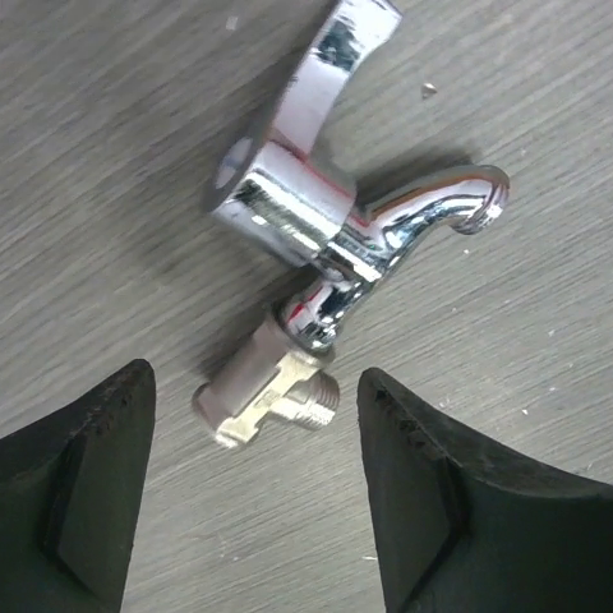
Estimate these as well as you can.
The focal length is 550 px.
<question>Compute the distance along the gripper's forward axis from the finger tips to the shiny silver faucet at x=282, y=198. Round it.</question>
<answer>2 cm</answer>
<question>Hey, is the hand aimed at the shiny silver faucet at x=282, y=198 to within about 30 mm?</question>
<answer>no</answer>
